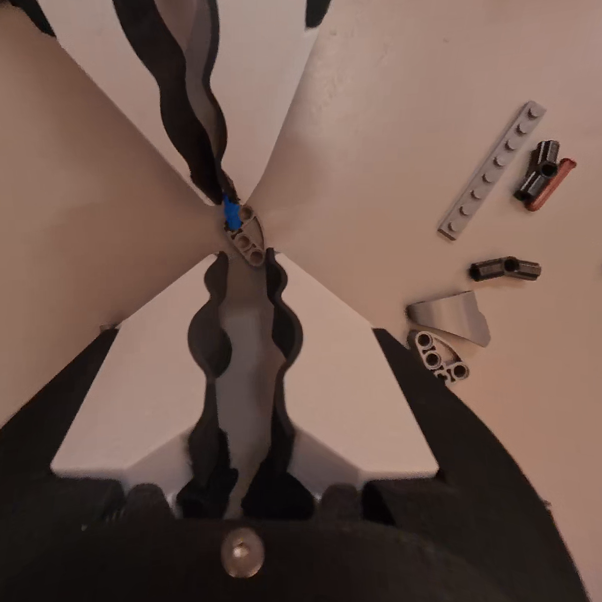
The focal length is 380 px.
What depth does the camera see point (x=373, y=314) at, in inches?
That's 6.4 in.
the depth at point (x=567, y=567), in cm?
Looks like 5.9 cm.
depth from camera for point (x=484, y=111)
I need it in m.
0.168 m, roughly.
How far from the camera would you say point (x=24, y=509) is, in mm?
Looks like 53 mm.
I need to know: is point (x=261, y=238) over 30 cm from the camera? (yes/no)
no
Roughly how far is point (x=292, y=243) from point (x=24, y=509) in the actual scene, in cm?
That's roughly 12.4 cm.
